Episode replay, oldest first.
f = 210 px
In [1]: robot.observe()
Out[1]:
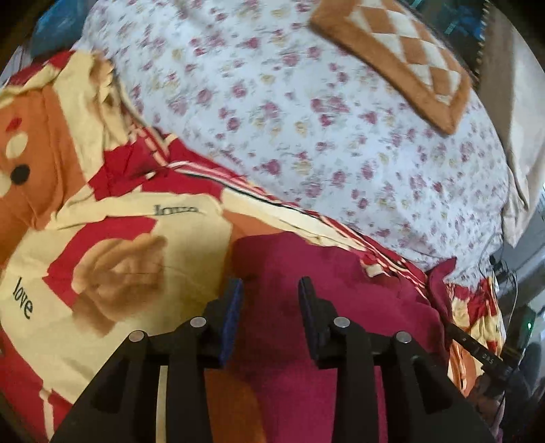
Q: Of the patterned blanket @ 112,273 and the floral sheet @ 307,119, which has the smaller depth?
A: patterned blanket
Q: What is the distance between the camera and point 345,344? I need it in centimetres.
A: 6.6
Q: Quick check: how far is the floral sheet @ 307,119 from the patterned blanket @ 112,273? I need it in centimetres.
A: 34.0
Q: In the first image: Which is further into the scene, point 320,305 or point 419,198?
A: point 419,198
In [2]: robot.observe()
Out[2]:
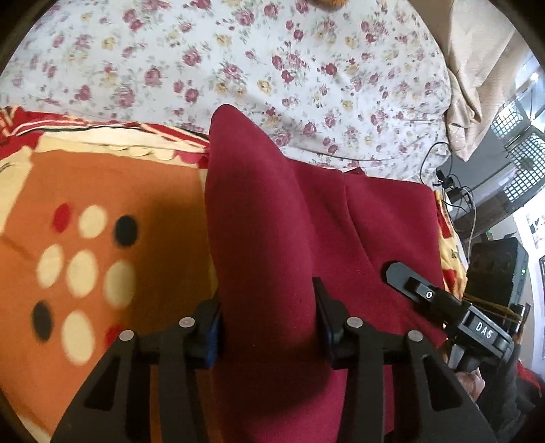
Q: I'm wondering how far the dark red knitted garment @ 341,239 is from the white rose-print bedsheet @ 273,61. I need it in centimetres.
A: 29.5
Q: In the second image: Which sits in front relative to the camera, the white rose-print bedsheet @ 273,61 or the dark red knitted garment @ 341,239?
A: dark red knitted garment
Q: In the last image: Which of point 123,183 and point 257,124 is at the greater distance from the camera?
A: point 257,124
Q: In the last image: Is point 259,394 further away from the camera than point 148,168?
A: no
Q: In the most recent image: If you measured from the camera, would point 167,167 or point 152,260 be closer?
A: point 152,260
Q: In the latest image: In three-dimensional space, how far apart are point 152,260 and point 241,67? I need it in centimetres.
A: 28.0
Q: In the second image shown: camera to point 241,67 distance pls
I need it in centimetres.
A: 23.8
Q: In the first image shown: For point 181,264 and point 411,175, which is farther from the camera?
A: point 411,175
